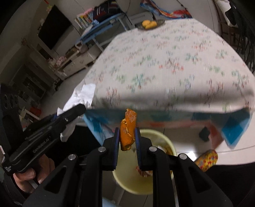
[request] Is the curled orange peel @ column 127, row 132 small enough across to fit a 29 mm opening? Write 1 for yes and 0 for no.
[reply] 1
